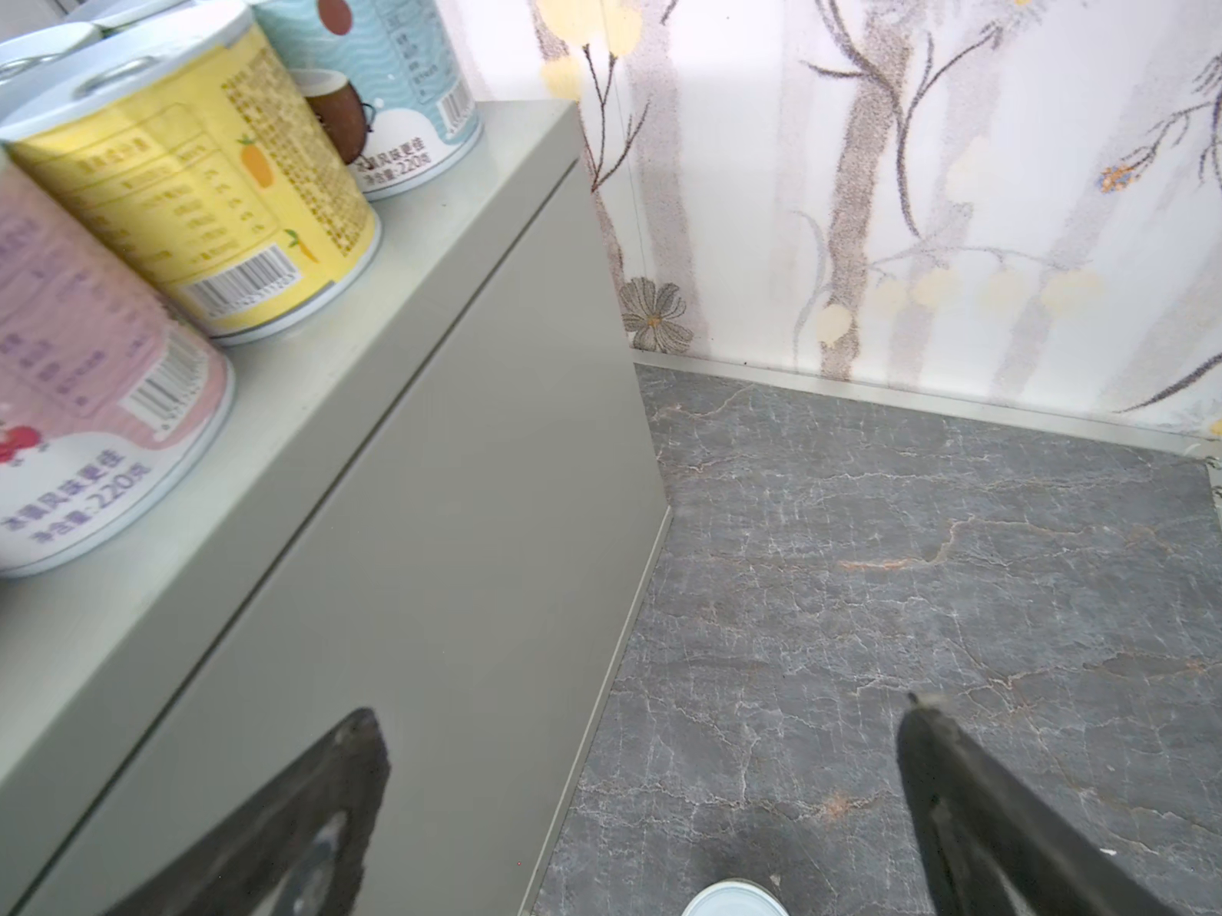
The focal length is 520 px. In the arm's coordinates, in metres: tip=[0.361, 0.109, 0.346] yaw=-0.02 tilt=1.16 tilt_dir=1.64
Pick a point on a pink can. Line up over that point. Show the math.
Pink can: at (54, 395)
Going straight down, the gripper lands at: (727, 852)
Error right in the picture ≈ -0.117 m
Error up in the picture ≈ 0.058 m
Picture right, in the arm's axes = (cos(yaw), sin(yaw)) = (cos(-0.02), sin(-0.02)) = (1.000, -0.020)
Picture up, in the arm's axes = (-sin(yaw), cos(yaw)) = (0.020, 1.000)
Move = error right · picture right + error up · picture up = -0.117 · (1.000, -0.020) + 0.058 · (0.020, 1.000) = (-0.116, 0.060) m
Goal = tip + move = (0.361, 0.109) + (-0.116, 0.060) = (0.245, 0.169) m
Length of the move = √((-0.116)² + 0.060²) = 0.131 m
Lined up before the move (within 0.02 m)? 0.131 ≥ 0.02, so no
